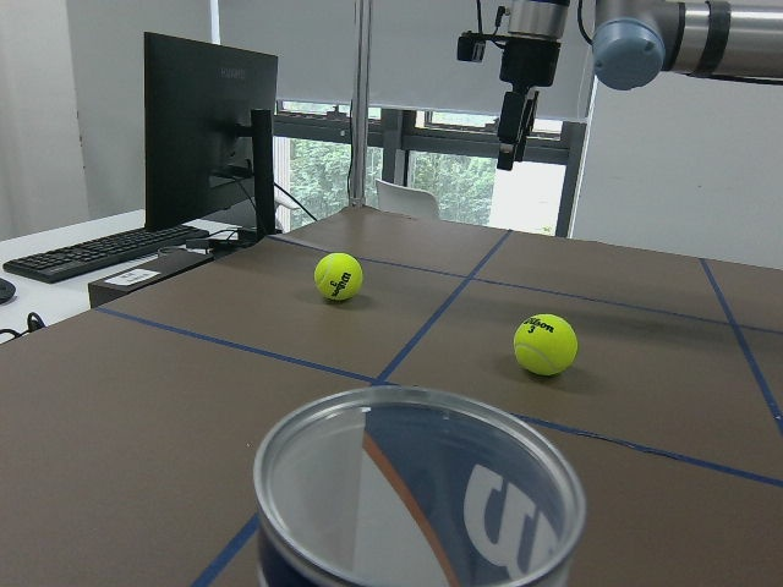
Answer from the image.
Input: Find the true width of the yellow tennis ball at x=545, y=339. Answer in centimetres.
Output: 6.7 centimetres
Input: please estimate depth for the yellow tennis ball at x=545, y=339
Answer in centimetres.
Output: 60.9 centimetres
